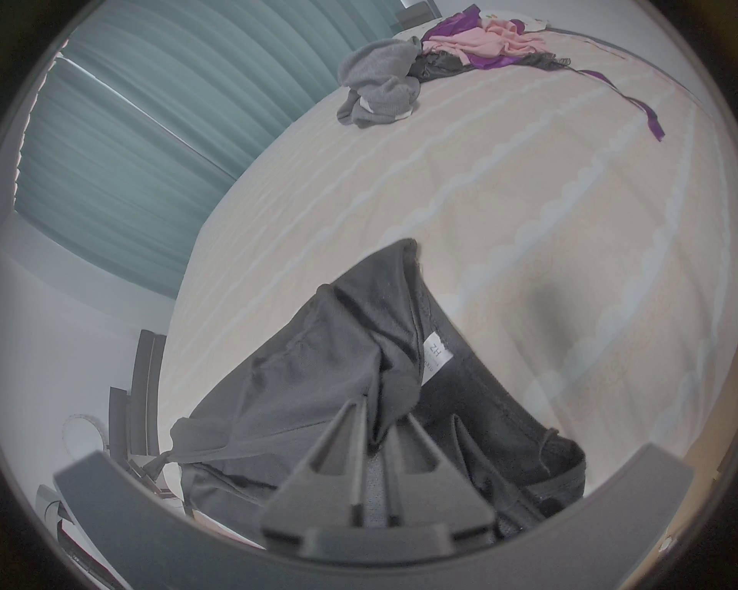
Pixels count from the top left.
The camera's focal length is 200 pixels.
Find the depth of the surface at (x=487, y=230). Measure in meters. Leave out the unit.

0.126

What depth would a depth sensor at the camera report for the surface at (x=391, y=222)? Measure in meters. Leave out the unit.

0.173

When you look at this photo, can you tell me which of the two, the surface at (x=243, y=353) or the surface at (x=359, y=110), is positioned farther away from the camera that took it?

surface at (x=359, y=110)

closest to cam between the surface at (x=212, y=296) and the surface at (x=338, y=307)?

surface at (x=338, y=307)

